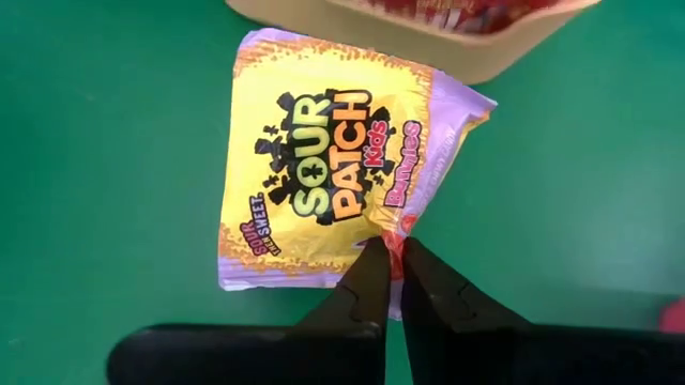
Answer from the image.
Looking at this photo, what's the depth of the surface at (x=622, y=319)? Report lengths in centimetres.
Depth: 14.1cm.
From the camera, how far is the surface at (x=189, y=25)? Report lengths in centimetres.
Looks like 15.0cm.
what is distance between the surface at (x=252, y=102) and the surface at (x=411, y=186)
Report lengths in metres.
Around 0.050m, point to point.
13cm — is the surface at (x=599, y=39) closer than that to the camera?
no
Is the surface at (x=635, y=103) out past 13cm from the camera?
yes
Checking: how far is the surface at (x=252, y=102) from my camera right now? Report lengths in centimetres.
Roughly 9.7cm from the viewpoint.
